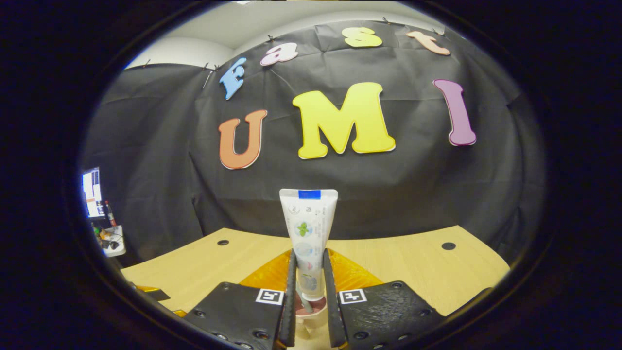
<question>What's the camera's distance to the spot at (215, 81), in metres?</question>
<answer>Somewhere near 0.810 metres.</answer>
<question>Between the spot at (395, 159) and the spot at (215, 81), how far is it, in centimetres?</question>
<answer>Around 137.2 centimetres, point to point.</answer>
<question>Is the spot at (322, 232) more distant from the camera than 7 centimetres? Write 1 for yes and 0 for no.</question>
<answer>1</answer>
